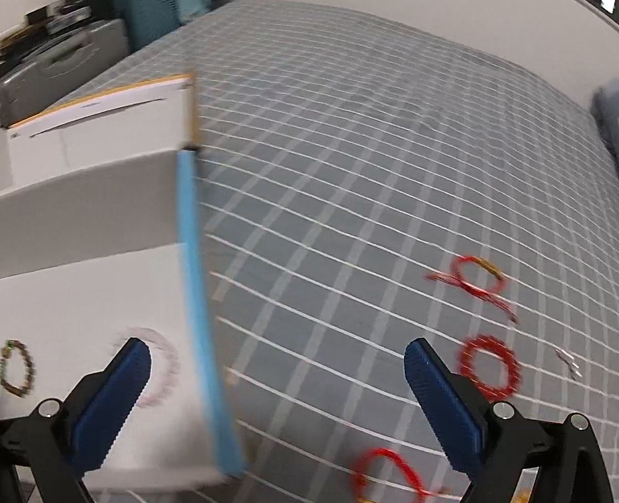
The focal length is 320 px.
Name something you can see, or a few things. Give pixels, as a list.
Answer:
- pink bracelet [157, 367]

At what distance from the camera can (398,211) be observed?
378 millimetres

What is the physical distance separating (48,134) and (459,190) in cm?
63.2

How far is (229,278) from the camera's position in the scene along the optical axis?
29.3cm

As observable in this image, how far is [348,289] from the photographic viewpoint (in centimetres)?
30.0

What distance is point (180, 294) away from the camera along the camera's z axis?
0.276 meters

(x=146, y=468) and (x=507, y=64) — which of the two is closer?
(x=146, y=468)

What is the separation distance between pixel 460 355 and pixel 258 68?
0.672 meters

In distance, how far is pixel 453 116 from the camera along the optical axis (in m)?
0.576

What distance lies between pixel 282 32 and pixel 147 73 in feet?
1.339

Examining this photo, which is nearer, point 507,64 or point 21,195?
point 21,195

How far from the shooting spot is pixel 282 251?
12.52 inches

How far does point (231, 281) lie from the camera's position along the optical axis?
29.2cm

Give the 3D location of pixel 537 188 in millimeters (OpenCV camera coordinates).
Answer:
(434, -118, 473)

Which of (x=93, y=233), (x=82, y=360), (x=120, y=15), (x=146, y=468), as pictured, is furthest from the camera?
(x=120, y=15)

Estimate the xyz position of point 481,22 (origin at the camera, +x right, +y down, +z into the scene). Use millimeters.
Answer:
(577, -734, 707)

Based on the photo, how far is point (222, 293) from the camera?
0.930 ft

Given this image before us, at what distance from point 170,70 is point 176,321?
0.641 metres
